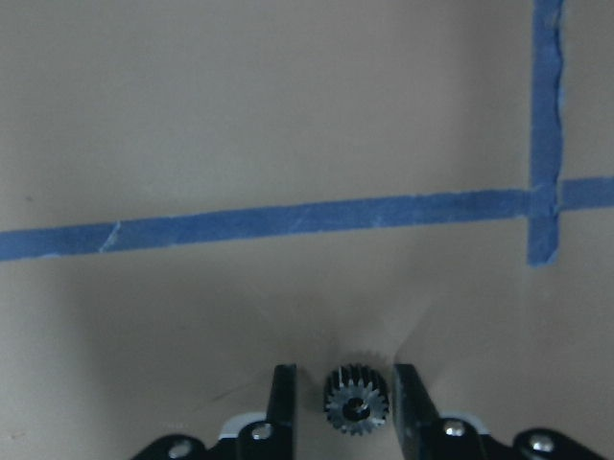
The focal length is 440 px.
Based on this photo, what's the distance between the point at column 401, row 404 and the point at column 239, row 36? Report lengths in cm. Roughly is fine. -> 12 cm
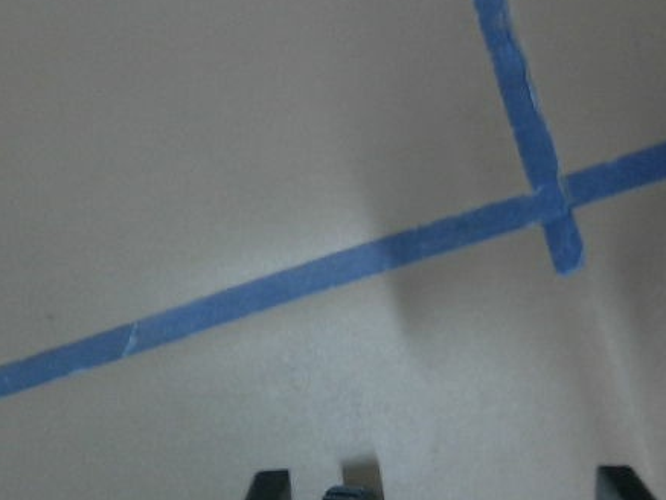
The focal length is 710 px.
Based on this photo, what's the distance between the point at column 241, row 201 and the point at column 12, row 256? Report lengths in cm. Roughly is fine. -> 8 cm
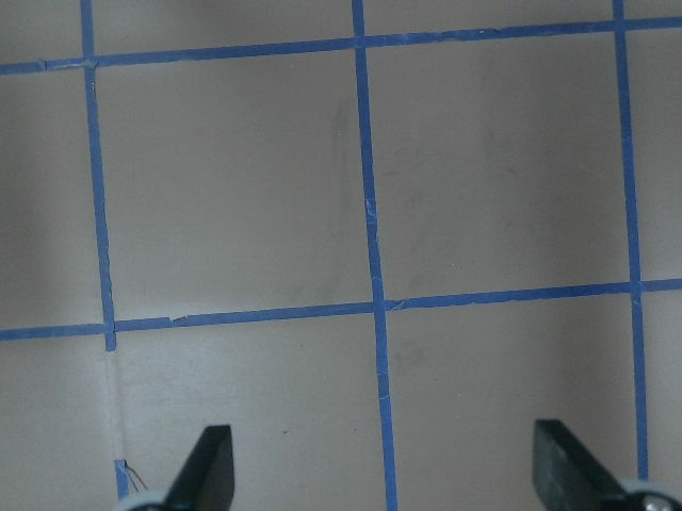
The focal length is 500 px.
Based on this photo, what's the distance between the point at column 360, row 192 and the point at column 578, row 179? Report lengths in cm. Roughly is fine. -> 20 cm
